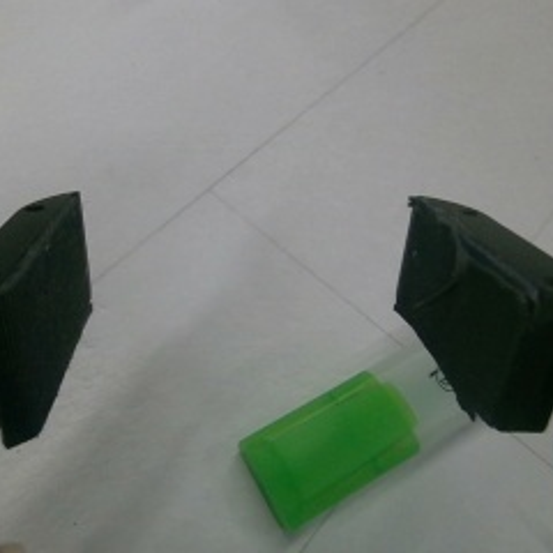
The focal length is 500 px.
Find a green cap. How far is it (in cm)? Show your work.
Pixel: (339, 441)
Endpoints: (261, 488), (408, 405)
Size in pixels = √((408 − 261)² + (488 − 405)²) = 169 px
True size ≈ 4.4 cm
Depth = focal length × true size / size in pixels = 500 × 4.4 / 169 = 13.0 cm
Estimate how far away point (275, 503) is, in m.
0.12
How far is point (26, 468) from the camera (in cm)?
13.2
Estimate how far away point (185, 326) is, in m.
0.15
